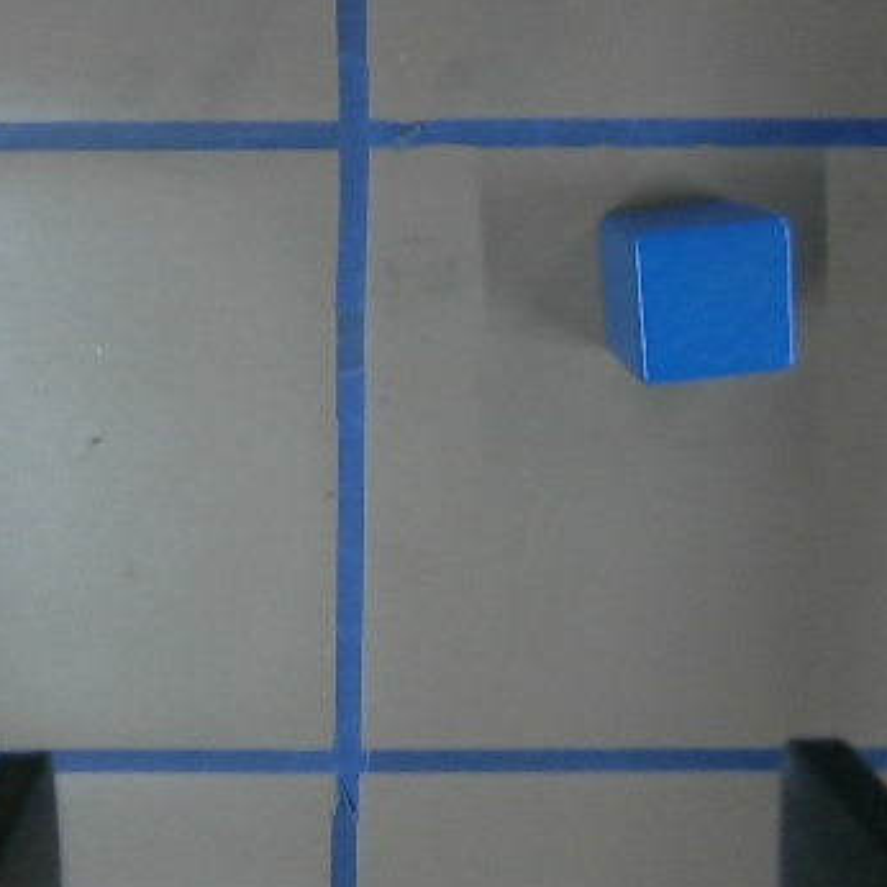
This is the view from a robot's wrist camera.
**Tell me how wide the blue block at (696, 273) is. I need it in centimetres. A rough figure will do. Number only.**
6

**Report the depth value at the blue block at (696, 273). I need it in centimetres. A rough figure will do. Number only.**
37

